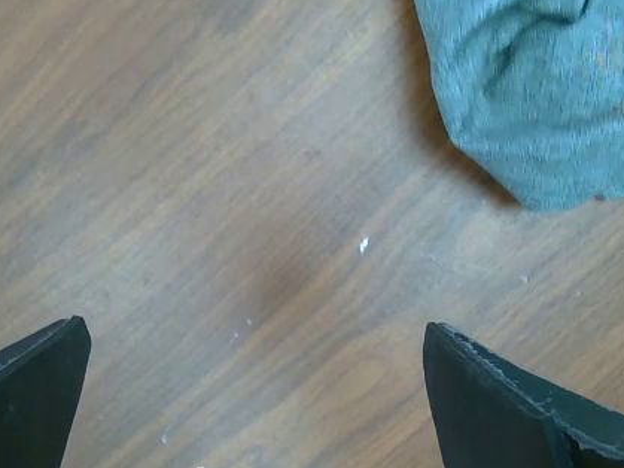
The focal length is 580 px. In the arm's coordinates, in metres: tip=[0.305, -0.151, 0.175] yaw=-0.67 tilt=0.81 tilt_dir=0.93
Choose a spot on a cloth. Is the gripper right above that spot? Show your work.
Cloth: pixel (584, 2)
Spot straight below the gripper: (274, 273)
Error right in the image ~ 0.142 m
Error up in the image ~ 0.129 m
Image right, in the arm's axes = (cos(yaw), sin(yaw)) = (cos(-0.67), sin(-0.67)) = (0.784, -0.621)
Image up, in the arm's axes = (-sin(yaw), cos(yaw)) = (0.621, 0.784)
Move = error right * image right + error up * image up = 0.142 * (0.784, -0.621) + 0.129 * (0.621, 0.784) = (0.191, 0.013) m
New position = tip + move = (0.305, -0.151) + (0.191, 0.013) = (0.496, -0.138) m
Length of the move = sqrt(0.191**2 + 0.013**2) = 0.191 m
Lined up (within 0.02 m)? 0.191 >= 0.02, so no
